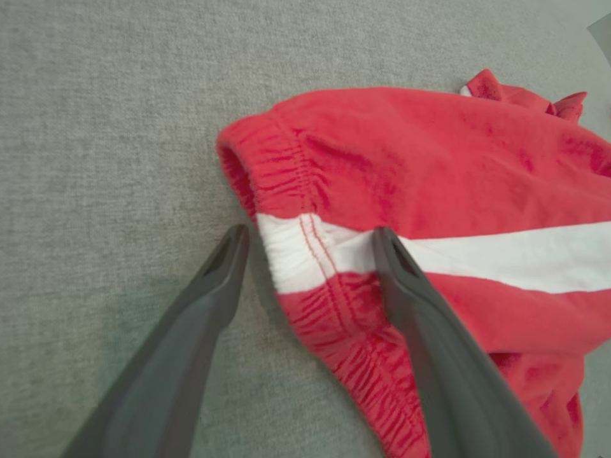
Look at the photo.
camera depth of the spot at column 105, row 345 (m) = 0.089
range to the spot at column 358, row 266 (m) = 0.098
distance from camera to the spot at column 119, row 338 (m) = 0.091
depth reading for the spot at column 344, row 163 (m) = 0.101
the spot at column 207, row 212 range from camera (m) = 0.108
